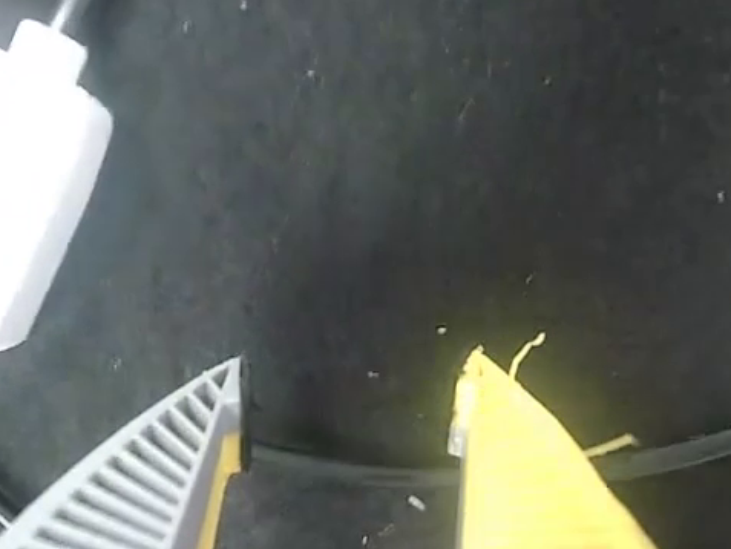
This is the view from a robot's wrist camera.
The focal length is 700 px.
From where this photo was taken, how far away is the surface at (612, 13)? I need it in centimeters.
It's roughly 14.2 centimeters from the lens.

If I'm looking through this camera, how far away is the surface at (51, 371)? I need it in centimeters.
I'd say 13.6 centimeters.

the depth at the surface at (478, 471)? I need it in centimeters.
Depth: 9.9 centimeters.

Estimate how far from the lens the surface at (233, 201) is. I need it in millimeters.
Roughly 138 millimeters.

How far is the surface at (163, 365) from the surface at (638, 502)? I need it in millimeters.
Somewhere around 101 millimeters.

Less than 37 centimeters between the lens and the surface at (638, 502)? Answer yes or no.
yes

